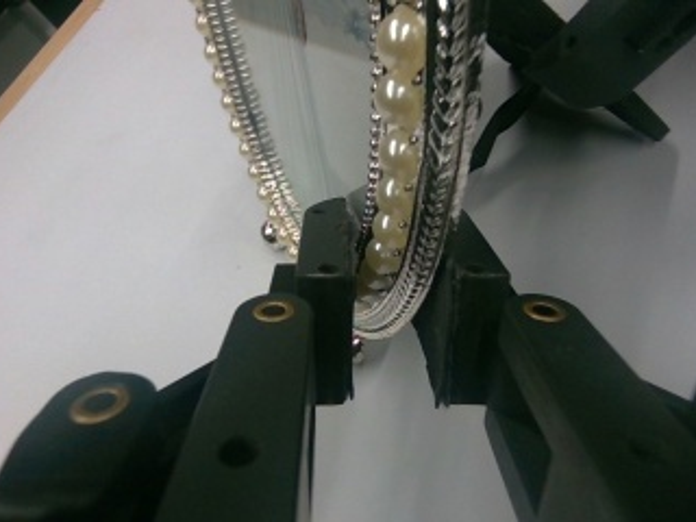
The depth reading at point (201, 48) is 29cm.
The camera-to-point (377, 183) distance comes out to 9cm.
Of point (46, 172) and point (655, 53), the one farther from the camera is point (46, 172).
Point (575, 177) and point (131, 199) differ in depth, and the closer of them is point (575, 177).
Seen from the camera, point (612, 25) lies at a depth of 10cm.
